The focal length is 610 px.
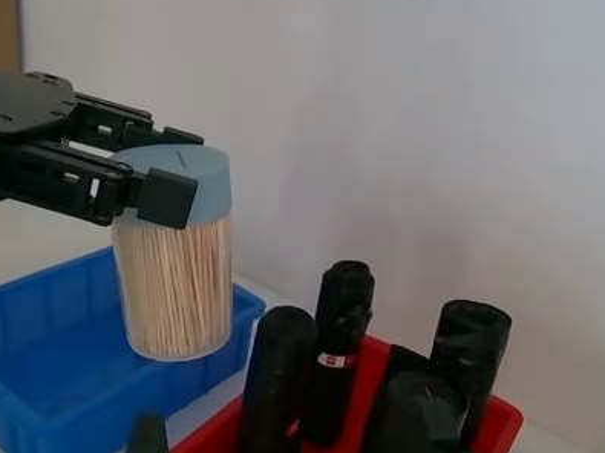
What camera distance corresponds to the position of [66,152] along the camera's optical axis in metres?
0.197

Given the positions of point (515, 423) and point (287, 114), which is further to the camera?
point (287, 114)

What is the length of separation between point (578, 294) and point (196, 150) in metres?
0.399

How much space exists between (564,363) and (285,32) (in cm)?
41.0

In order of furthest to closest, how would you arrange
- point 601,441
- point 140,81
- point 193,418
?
point 140,81 → point 601,441 → point 193,418

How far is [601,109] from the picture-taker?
472 mm

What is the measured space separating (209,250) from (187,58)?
509 millimetres

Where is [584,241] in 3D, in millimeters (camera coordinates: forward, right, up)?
(506, 232, -12)

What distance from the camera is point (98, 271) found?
1.935ft

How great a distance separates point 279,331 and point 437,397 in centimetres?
9.6

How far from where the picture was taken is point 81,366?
1.781ft

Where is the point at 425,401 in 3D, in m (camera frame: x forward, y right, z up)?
(0.164, 0.033, -0.048)

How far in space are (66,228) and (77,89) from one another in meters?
0.209

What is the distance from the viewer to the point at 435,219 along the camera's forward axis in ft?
1.895

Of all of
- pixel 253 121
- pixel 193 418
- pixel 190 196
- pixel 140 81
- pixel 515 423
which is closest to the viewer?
pixel 190 196

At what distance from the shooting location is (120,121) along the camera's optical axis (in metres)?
0.266

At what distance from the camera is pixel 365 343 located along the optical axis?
20.90 inches

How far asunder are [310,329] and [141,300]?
0.151 metres

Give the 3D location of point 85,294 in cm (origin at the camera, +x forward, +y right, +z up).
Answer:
(58.4, -21.4, -6.7)

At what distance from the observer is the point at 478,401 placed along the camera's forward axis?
1.377ft

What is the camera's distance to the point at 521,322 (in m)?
0.557

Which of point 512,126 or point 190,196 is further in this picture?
point 512,126

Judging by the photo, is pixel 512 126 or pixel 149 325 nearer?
pixel 149 325
